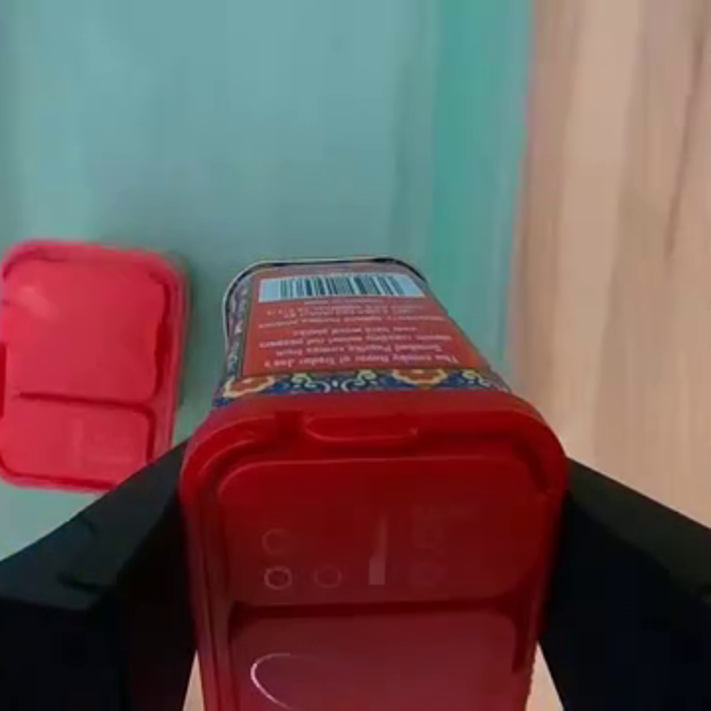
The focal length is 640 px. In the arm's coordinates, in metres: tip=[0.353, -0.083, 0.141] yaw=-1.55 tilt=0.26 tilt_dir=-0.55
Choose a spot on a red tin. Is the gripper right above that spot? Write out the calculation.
Red tin: at (362, 492)
Where the gripper would land: (354, 473)
Error right in the picture: about -0.007 m
Error up in the picture: about 0.008 m (measured parallel to the ground, though from here the point appears below the landing spot)
Picture right, in the arm's axes = (cos(yaw), sin(yaw)) = (cos(-1.55), sin(-1.55)) = (0.021, -1.000)
Picture up, in the arm's axes = (-sin(yaw), cos(yaw)) = (1.000, 0.021)
Move = error right * picture right + error up * picture up = -0.007 * (0.021, -1.000) + 0.008 * (1.000, 0.021) = (0.008, 0.007) m
Target = tip + move = (0.353, -0.083) + (0.008, 0.007) = (0.361, -0.076) m
Distance to move = sqrt(0.008^2 + 0.007^2) = 0.011 m
Lined up (within 0.02 m)? 0.011 < 0.02, so yes
